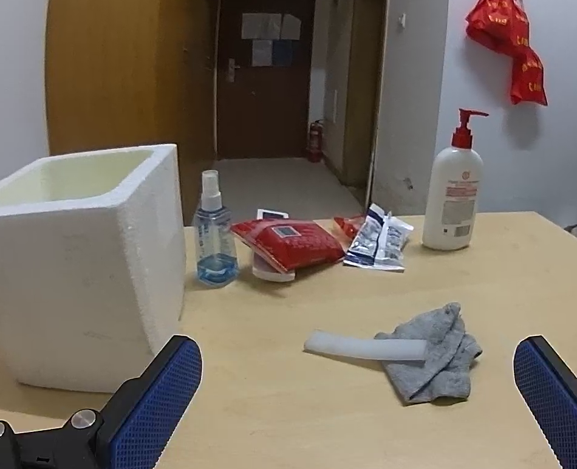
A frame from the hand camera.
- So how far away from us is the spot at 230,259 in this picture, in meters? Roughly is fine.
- Approximately 0.43 m.
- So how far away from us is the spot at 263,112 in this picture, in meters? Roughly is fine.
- Approximately 3.99 m.
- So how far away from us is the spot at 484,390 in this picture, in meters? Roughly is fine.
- Approximately 0.26 m.
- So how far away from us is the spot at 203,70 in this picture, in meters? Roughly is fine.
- Approximately 2.90 m.
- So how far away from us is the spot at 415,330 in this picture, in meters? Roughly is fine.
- Approximately 0.32 m.
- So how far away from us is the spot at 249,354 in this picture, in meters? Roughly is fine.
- Approximately 0.32 m.
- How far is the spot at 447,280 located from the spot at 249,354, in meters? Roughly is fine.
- About 0.26 m, straight-line.
